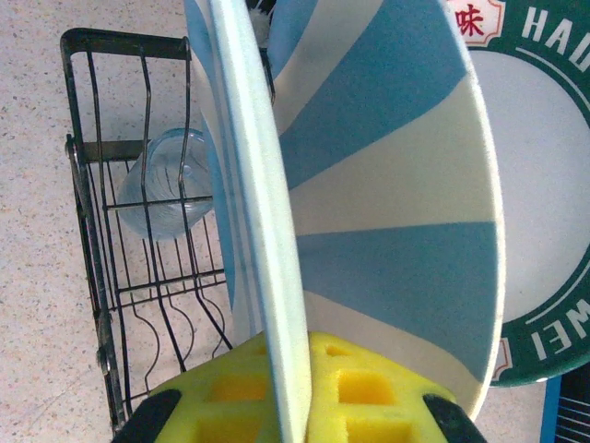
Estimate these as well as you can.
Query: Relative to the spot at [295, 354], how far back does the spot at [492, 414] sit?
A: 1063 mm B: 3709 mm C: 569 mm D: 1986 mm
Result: C
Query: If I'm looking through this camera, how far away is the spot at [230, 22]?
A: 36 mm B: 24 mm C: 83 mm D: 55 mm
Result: D
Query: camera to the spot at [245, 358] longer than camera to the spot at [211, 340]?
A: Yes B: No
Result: B
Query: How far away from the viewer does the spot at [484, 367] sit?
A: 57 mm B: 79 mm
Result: B
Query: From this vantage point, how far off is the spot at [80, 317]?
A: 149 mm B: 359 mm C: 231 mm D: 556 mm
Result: B
